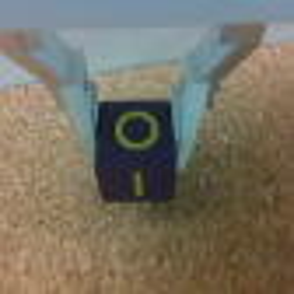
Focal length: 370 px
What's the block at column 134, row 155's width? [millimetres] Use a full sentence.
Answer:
The real-world width of the block at column 134, row 155 is close to 35 mm.
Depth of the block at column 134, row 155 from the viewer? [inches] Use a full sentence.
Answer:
The distance between the lens and the block at column 134, row 155 is 6.6 in.
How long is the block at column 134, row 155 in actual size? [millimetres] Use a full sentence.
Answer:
The real-world length of the block at column 134, row 155 comes to approximately 52 mm.
